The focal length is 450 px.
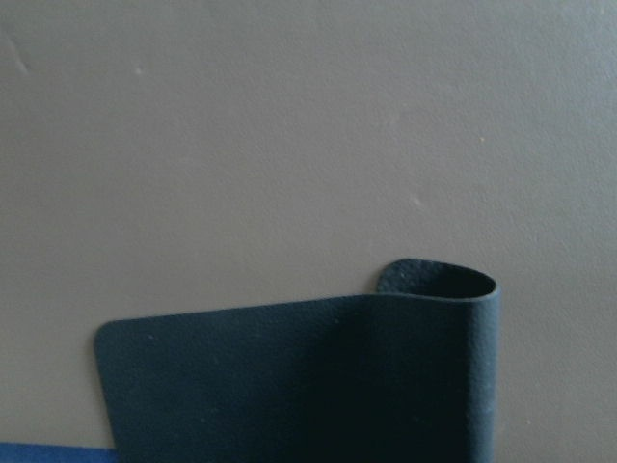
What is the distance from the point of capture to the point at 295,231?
16.4 centimetres

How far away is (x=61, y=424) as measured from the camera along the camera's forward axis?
186 mm

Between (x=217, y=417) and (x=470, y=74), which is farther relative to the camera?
(x=217, y=417)

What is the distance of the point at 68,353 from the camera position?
180 mm

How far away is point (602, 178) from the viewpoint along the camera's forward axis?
153 millimetres

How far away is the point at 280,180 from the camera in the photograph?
0.162 meters

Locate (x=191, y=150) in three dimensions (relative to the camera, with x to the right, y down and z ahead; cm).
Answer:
(-4.3, -2.9, 16.3)

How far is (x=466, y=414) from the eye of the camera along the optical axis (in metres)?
0.158

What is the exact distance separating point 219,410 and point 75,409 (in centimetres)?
6.1

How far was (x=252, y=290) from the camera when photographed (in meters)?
0.169

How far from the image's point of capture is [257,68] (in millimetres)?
156

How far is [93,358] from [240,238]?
7.9cm

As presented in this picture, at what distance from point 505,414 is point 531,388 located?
0.014 meters

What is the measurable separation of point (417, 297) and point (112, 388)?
4.98 inches

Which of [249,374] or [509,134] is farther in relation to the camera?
[249,374]

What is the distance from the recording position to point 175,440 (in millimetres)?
181

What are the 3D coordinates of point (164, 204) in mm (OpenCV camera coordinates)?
(-54, -9, 167)

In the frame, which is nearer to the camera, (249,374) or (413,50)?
(413,50)

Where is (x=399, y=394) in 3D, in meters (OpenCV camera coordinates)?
(0.033, 0.061, 0.165)

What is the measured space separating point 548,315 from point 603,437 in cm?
5.3
